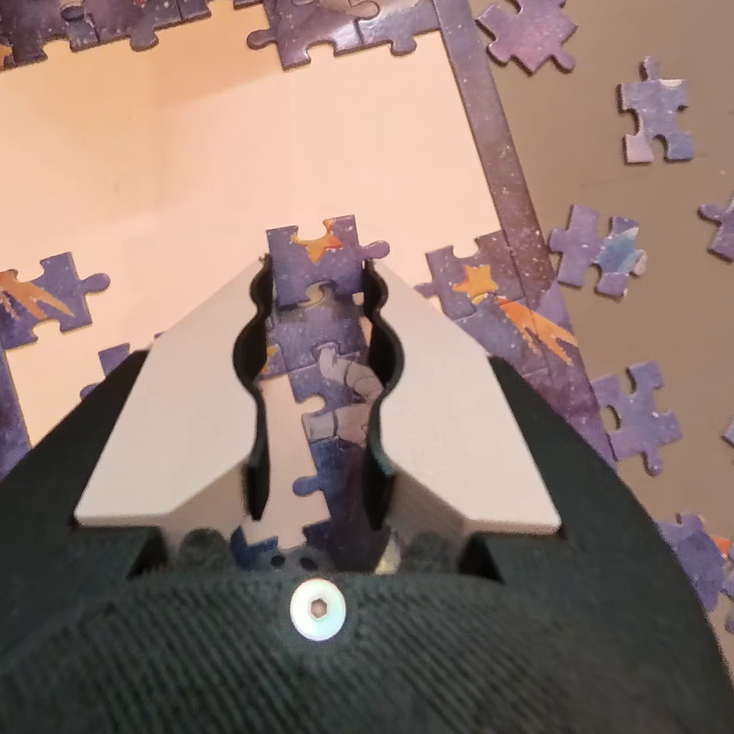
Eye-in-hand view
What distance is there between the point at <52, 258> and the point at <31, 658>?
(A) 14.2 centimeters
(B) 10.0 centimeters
(A) 14.2 centimeters
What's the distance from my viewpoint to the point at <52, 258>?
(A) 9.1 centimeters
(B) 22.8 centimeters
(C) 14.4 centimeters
(C) 14.4 centimeters
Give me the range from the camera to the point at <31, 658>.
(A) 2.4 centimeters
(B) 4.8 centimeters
(B) 4.8 centimeters
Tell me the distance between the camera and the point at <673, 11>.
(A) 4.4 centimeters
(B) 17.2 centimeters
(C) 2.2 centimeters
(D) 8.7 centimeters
(B) 17.2 centimeters
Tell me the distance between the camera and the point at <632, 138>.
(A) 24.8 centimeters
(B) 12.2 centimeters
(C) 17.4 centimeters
(C) 17.4 centimeters
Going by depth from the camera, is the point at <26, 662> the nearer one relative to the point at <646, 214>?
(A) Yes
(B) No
(A) Yes
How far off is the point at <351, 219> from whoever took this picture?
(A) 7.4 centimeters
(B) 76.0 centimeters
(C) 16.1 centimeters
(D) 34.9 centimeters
(C) 16.1 centimeters
